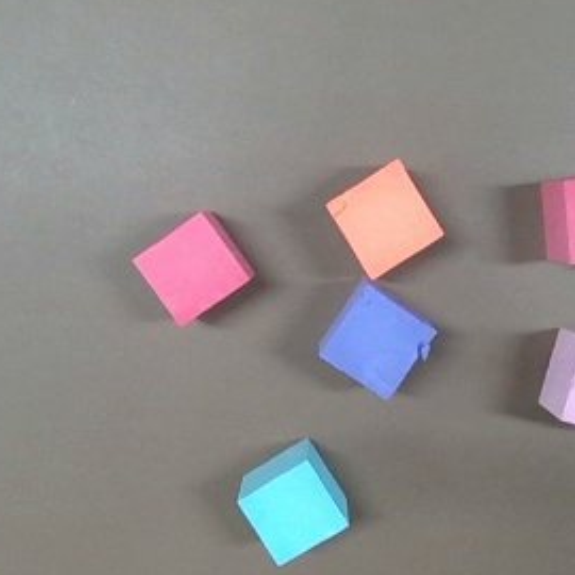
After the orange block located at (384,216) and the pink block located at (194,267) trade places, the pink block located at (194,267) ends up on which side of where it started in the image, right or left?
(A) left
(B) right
(B)
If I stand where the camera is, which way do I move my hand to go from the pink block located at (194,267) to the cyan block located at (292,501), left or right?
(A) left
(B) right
(B)
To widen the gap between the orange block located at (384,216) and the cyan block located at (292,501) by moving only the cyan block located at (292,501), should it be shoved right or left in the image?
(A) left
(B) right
(A)
